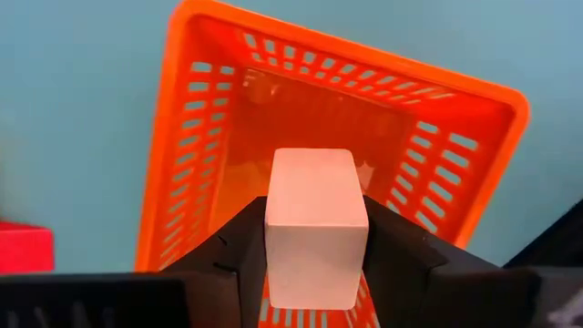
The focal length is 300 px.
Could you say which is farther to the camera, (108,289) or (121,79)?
(121,79)

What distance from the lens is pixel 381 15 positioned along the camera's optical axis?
13.7 cm

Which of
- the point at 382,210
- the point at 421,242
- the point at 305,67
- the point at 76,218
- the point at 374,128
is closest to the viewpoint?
the point at 421,242

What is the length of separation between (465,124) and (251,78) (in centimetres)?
9.6

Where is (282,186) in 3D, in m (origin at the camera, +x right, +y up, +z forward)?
(-0.002, -0.008, 0.100)

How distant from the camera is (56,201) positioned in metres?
0.173

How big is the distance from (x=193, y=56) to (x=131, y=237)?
0.130 meters

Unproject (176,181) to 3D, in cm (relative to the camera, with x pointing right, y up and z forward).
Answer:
(-4.4, -0.7, 11.4)

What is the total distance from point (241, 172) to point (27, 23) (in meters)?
0.128

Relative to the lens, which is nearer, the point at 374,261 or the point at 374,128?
the point at 374,261

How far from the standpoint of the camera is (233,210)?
0.166 meters

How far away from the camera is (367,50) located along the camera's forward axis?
0.092m

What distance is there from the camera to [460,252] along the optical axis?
0.066m

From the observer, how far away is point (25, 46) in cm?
14.8

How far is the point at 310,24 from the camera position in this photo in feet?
0.455

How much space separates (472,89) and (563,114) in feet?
0.303

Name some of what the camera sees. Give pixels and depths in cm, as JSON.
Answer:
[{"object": "pale tan block", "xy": [316, 205], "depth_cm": 9.3}, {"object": "orange bin", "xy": [229, 137], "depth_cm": 15.3}]

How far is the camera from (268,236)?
88mm
